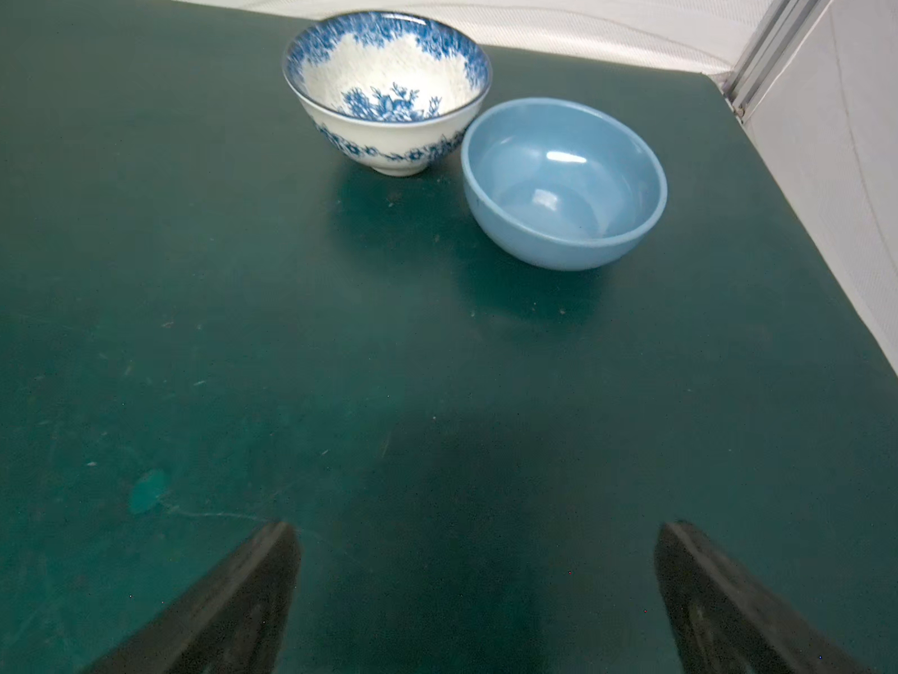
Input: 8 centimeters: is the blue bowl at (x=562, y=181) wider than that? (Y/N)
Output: Y
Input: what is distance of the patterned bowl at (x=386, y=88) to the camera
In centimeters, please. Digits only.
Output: 26.7
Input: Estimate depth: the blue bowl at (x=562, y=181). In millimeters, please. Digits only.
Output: 265
